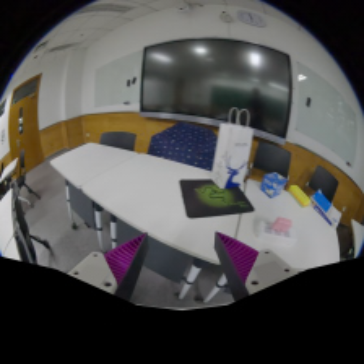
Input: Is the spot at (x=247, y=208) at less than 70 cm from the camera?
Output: yes
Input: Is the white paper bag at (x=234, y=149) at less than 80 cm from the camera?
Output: yes
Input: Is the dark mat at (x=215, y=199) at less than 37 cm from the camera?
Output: no
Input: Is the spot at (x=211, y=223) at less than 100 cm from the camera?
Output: yes
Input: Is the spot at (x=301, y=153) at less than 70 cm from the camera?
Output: no
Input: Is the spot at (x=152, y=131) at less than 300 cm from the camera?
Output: yes
